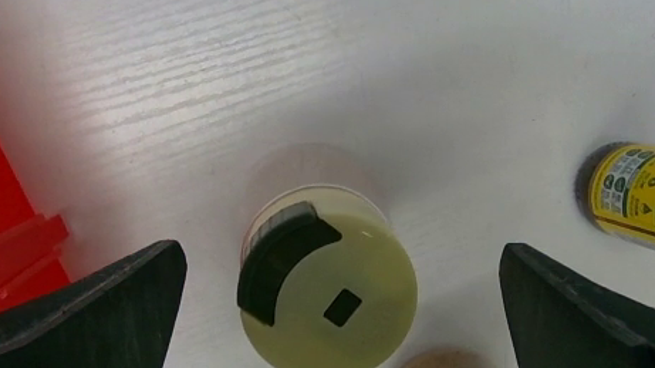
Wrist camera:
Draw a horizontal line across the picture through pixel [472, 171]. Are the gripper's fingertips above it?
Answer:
No.
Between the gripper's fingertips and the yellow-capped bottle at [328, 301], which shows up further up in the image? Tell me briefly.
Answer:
The gripper's fingertips are further up in the image.
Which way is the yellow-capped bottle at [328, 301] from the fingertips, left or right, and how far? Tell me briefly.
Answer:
Roughly 0.3 cm left.
